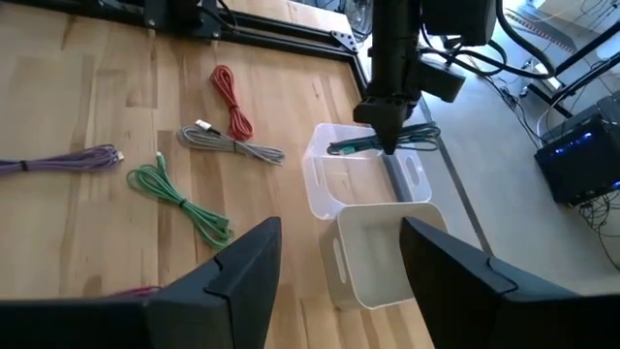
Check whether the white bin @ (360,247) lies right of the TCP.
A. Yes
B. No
A. Yes
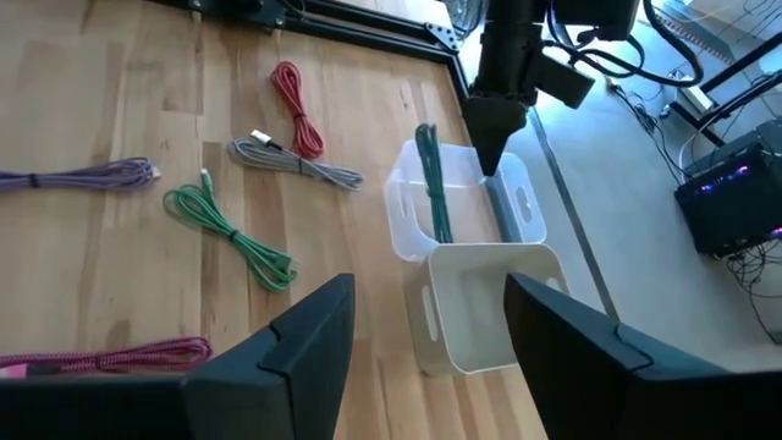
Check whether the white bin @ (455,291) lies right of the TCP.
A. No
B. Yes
B. Yes
